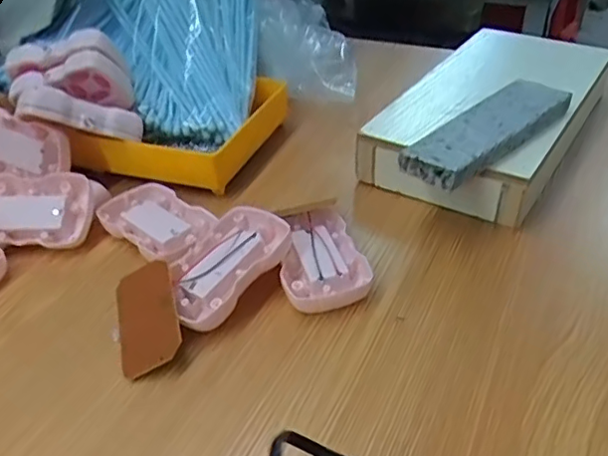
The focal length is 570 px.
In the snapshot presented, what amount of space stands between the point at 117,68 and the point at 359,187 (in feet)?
0.695

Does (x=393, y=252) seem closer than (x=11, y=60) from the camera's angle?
Yes

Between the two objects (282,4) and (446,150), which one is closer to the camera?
(446,150)

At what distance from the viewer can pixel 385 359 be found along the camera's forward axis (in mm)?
314

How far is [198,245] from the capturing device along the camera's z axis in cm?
37.0

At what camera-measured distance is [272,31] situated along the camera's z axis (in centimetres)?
58.3

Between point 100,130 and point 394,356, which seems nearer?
point 394,356

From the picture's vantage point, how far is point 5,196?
1.380ft

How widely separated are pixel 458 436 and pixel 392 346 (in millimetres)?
64

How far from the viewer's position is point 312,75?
53.8 cm

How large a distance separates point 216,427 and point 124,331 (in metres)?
0.087

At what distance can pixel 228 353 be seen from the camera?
0.325 m

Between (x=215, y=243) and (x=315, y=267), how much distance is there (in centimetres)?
6.6

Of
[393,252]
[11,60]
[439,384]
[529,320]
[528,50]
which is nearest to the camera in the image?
[439,384]

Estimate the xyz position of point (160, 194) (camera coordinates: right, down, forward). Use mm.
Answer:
(-108, -25, 441)

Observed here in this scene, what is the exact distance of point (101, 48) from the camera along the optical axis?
1.496ft

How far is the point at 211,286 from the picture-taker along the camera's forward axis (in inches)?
13.55

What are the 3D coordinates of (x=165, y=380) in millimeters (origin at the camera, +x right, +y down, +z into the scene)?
(-76, 84, 313)

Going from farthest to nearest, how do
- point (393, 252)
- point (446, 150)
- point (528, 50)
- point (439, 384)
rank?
point (528, 50), point (393, 252), point (446, 150), point (439, 384)

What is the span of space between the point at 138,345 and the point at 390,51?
48.5 centimetres

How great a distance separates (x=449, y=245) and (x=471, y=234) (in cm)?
1.9

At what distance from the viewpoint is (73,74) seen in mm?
451

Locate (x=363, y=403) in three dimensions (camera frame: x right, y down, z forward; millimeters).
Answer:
(31, 92, 293)
